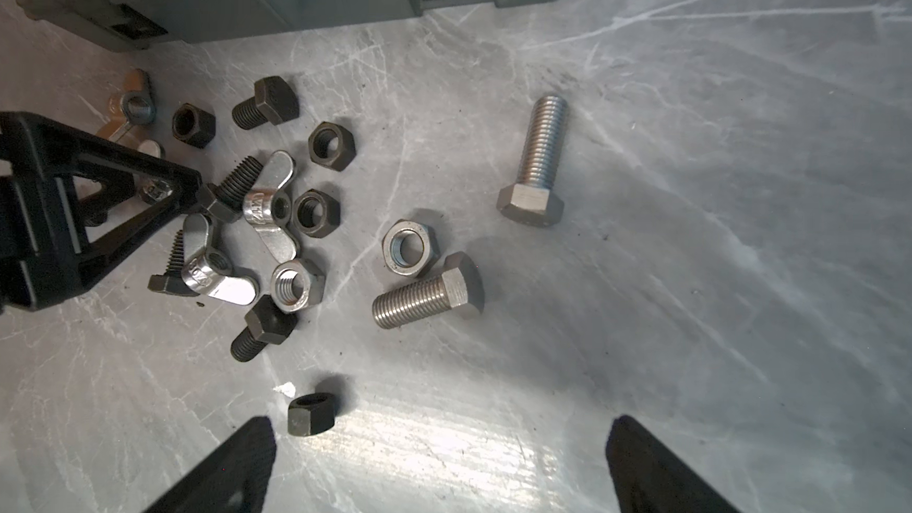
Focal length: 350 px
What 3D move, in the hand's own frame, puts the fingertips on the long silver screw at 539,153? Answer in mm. Right 43 millimetres / up 50 millimetres / forward 82 millimetres
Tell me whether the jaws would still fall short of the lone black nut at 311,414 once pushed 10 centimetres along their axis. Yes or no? No
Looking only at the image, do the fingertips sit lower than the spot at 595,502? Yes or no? No
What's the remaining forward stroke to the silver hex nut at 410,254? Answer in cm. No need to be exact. 9 centimetres
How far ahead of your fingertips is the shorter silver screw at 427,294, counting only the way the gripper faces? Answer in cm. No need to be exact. 6 centimetres
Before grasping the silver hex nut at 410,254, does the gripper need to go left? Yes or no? Yes
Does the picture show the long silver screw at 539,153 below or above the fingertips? Above
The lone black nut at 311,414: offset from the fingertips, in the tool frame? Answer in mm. Left 56 millimetres / down 51 millimetres / forward 46 millimetres
